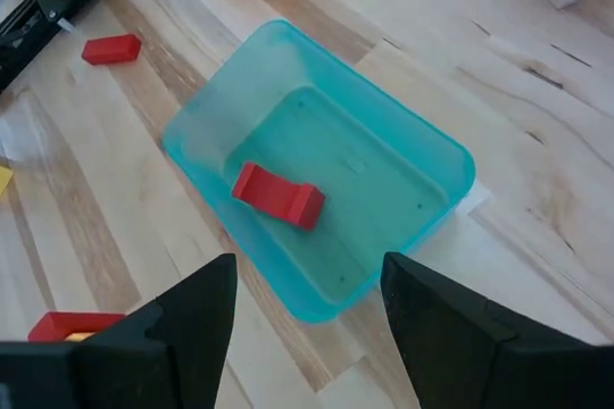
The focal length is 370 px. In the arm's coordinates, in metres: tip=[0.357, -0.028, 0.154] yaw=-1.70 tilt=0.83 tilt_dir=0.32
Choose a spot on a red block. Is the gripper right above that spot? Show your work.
Red block: at (108, 50)
Where the gripper would land: (396, 311)
Gap right in the picture ≈ -0.284 m
Gap up in the picture ≈ 0.297 m
Picture right, in the arm's axes = (cos(yaw), sin(yaw)) = (cos(-1.70), sin(-1.70)) = (-0.129, -0.992)
Picture up, in the arm's axes = (-sin(yaw), cos(yaw)) = (0.992, -0.129)
Move = gap right · picture right + gap up · picture up = -0.284 · (-0.129, -0.992) + 0.297 · (0.992, -0.129) = (0.331, 0.243) m
Goal = tip + move = (0.357, -0.028) + (0.331, 0.243) = (0.688, 0.215) m
Length of the move = √(0.331² + 0.243²) = 0.411 m
Lined up (within 0.02 m)? 0.411 ≥ 0.02, so no
